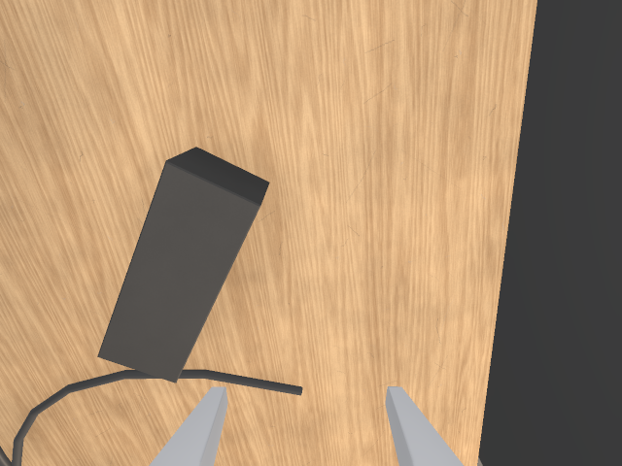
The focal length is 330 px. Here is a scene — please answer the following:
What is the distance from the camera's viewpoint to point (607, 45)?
46.3 cm

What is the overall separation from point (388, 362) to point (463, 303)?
0.070 meters

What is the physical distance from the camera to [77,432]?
265mm

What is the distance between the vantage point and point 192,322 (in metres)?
0.173

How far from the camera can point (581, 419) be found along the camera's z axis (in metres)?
0.589

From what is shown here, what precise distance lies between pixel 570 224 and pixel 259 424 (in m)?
0.596

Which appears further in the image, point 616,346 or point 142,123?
point 616,346

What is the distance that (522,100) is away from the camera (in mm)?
179

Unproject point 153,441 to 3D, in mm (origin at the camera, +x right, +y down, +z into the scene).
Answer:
(-130, 171, 271)

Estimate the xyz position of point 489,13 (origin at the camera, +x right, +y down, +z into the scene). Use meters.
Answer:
(0.088, -0.109, 0.163)

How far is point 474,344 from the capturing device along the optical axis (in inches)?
9.50

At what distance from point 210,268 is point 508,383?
925mm

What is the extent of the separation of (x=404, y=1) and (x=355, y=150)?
7.4 cm

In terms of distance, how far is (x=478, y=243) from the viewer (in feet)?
0.690

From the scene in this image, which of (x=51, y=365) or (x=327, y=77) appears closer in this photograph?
(x=327, y=77)

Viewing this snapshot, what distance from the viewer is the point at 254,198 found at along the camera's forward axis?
154 mm

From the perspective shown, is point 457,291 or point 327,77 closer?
point 327,77
